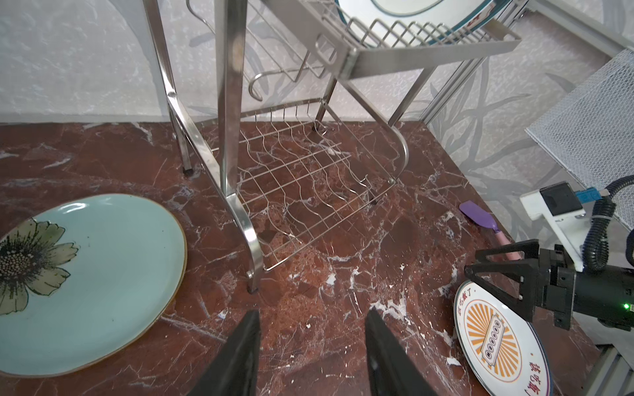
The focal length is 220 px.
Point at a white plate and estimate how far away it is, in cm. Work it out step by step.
Location: (95, 271)
Edges: (93, 196), (93, 363)
Span in the image = 363 - 196 = 167 px
Physical span ≈ 19.6 cm
Distance = focal length · physical span / span in the image = 220 · 19.6 / 167 = 25.8 cm
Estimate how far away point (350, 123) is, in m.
0.646
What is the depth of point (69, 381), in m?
0.234
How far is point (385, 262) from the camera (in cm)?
43.7
